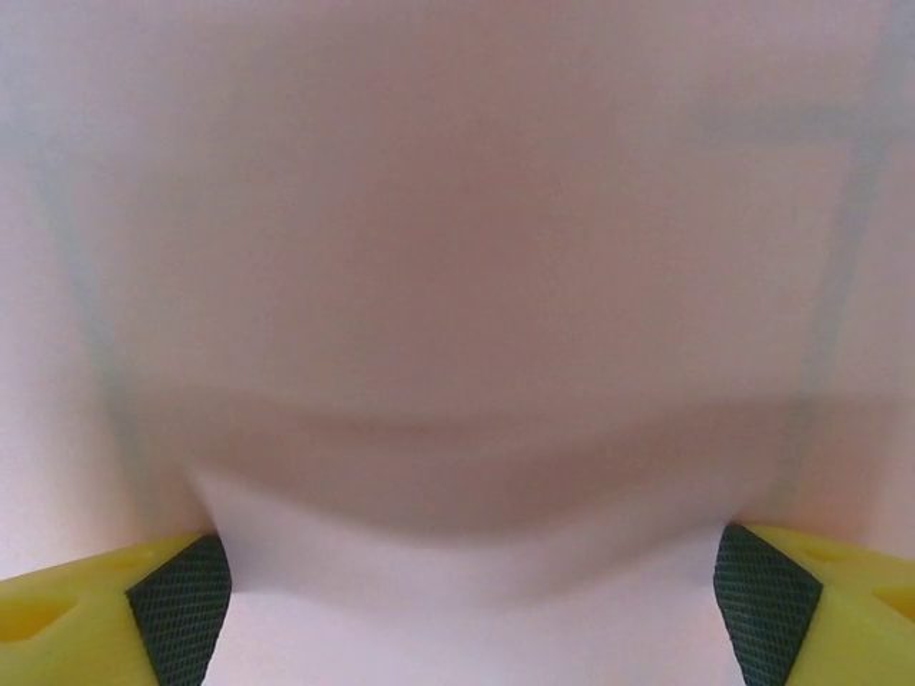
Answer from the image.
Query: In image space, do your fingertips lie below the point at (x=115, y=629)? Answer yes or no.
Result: no
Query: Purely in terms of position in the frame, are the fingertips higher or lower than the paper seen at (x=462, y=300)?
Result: lower
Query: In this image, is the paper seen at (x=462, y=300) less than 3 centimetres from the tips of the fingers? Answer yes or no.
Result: no
